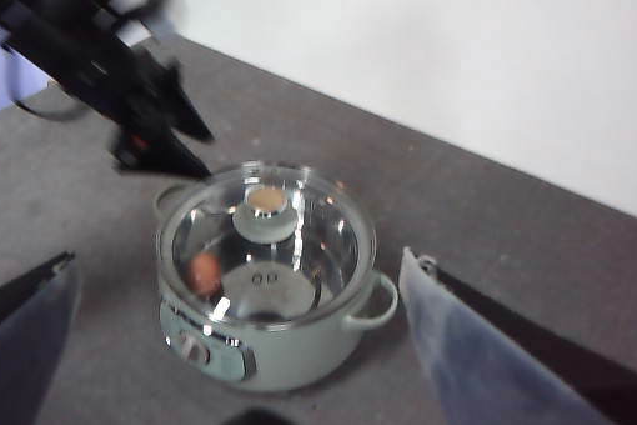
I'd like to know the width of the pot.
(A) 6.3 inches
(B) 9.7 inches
B

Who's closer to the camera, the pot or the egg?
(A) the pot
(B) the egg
A

